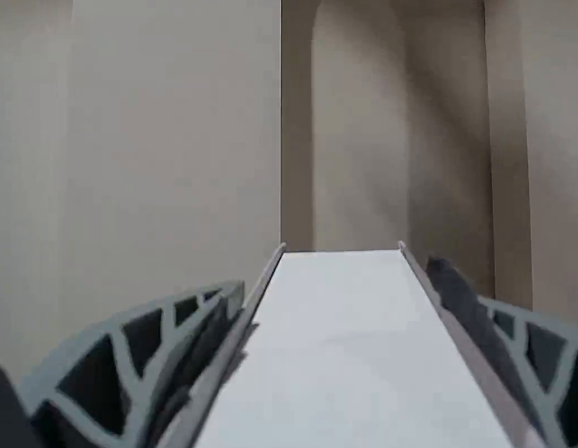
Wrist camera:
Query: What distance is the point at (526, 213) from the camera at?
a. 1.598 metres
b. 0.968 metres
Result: a. 1.598 metres
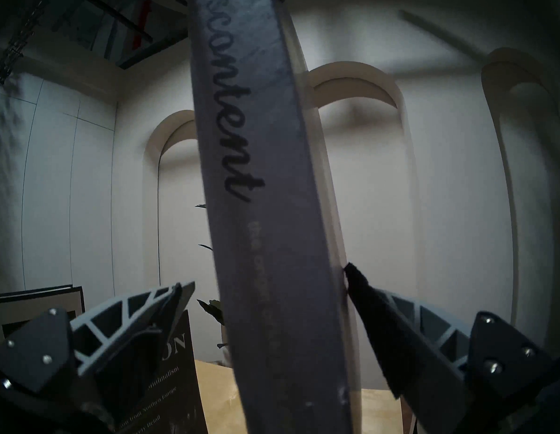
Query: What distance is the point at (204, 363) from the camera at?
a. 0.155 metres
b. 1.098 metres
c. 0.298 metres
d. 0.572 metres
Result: d. 0.572 metres
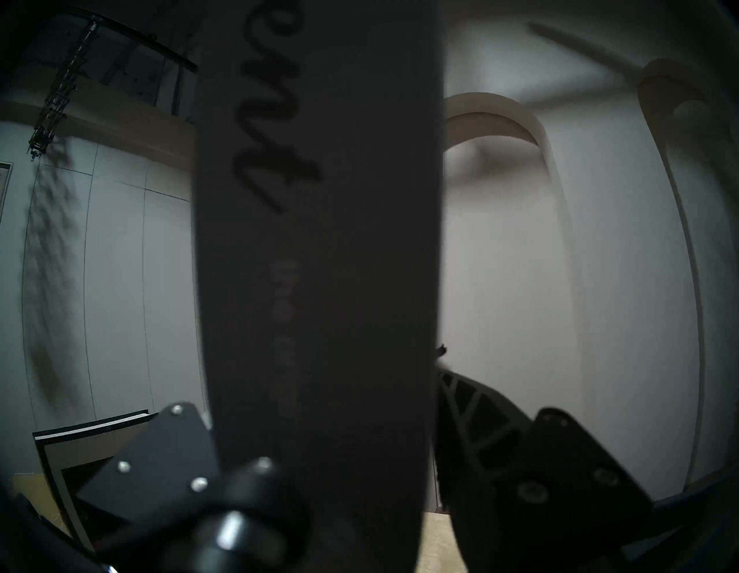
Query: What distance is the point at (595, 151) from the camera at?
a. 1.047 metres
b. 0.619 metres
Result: a. 1.047 metres
